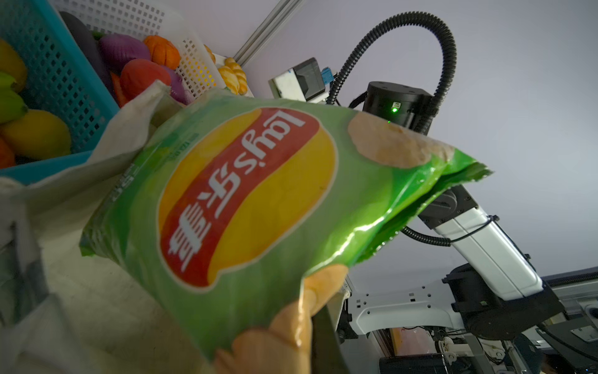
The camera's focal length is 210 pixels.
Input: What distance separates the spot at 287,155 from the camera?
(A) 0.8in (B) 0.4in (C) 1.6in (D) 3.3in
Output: (D) 3.3in
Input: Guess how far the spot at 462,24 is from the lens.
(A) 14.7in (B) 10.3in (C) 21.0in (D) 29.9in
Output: (C) 21.0in
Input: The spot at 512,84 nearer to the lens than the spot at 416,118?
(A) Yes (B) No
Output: (B) No
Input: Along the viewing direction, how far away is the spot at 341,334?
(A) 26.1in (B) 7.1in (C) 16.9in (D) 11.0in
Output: (C) 16.9in
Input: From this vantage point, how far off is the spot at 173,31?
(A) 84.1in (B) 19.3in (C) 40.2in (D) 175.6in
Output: (B) 19.3in
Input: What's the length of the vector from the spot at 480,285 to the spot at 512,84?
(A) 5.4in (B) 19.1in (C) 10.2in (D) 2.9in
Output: (B) 19.1in
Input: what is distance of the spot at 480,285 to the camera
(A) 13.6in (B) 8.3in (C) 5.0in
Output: (A) 13.6in
